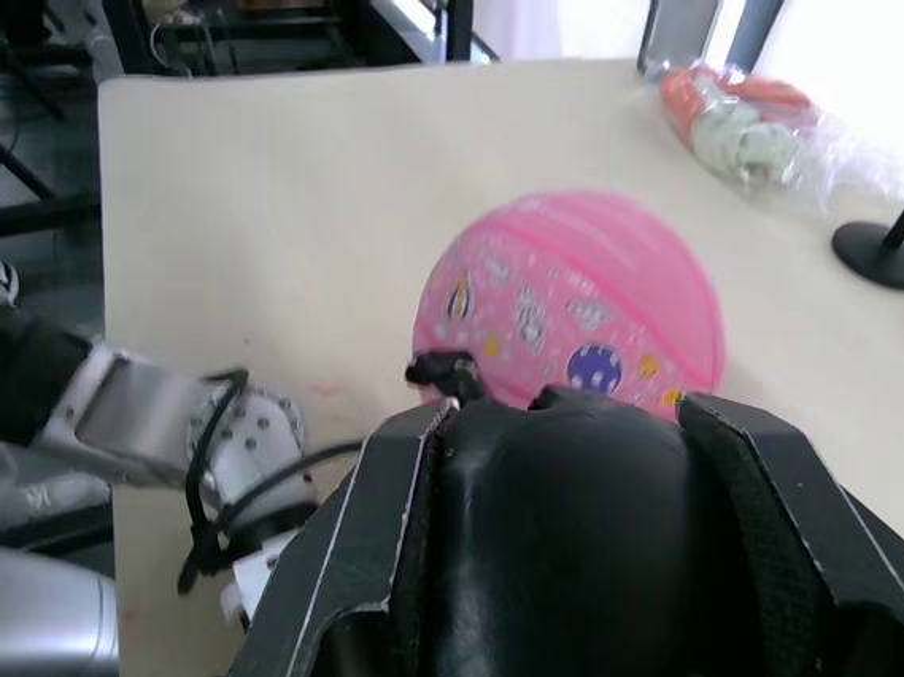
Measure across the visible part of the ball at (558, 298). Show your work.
Real size ≈ 16.0 cm
Edge pixels: (424, 288), (720, 312)
Apparent size = √((720 - 424)² + (312 - 288)²) = 297 px
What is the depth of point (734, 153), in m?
0.66
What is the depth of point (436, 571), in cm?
6.9
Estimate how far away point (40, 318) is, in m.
0.28
